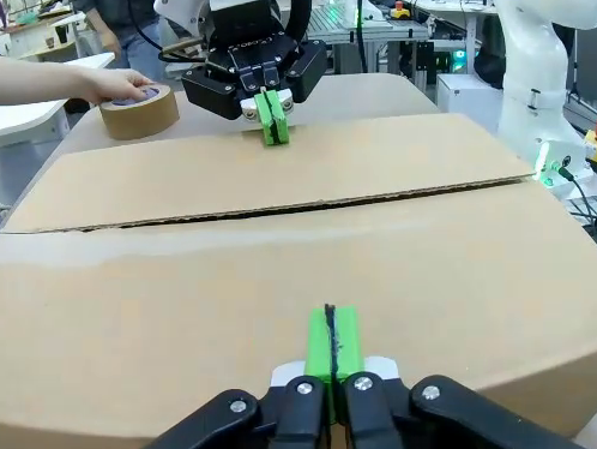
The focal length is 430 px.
the surface at 113,82 to the surface at 203,78 straight line:
34.7 cm.
the surface at 404,268 observed depth:
18.3 cm.
estimated depth of the surface at 20,298:
17.4 cm.
distance the surface at 142,156 to the surface at 585,406:
32.4 cm.
the surface at 203,78 distance from viewpoint:
33.5 cm.
camera range to the surface at 113,82:
59.7 cm.
